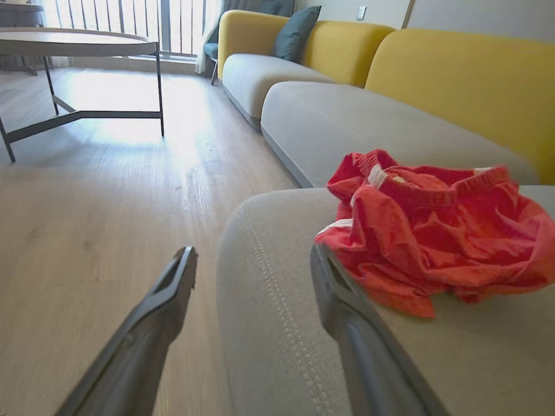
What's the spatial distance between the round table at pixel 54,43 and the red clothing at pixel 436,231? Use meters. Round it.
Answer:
1.24 m
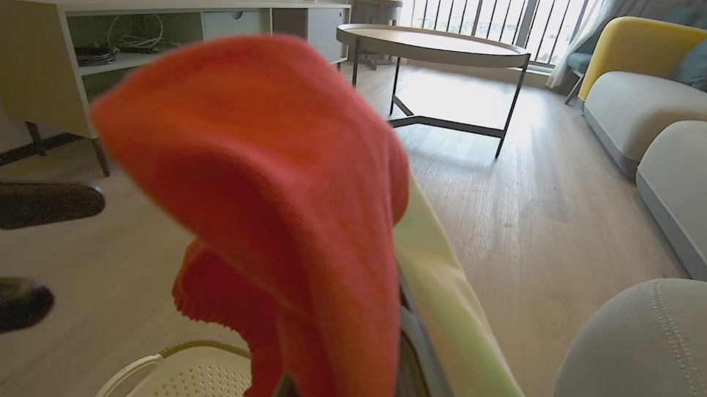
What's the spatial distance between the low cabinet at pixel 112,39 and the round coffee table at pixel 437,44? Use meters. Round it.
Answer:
1.16 m
